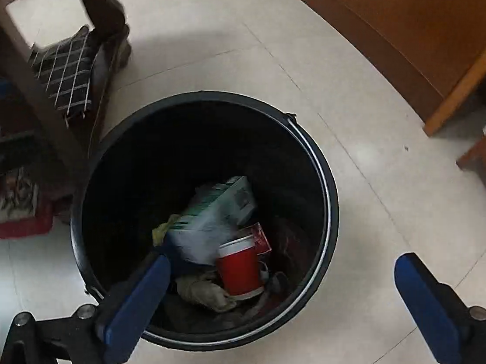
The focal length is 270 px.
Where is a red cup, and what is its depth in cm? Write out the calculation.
Position in the image: (238, 262)
Endpoints: (219, 273), (259, 265)
Span in pixels = sqrt((259 - 219)**2 + (273 - 265)**2) = 41 px
Physical span ~ 5.5 cm
Depth = focal length * physical span / span in pixels = 270 * 5.5 / 41 = 36.2 cm
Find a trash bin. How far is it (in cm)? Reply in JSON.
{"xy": [185, 142], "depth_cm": 30.6}
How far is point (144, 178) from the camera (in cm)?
29.9
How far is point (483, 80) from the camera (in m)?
0.431
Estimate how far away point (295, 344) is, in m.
0.369
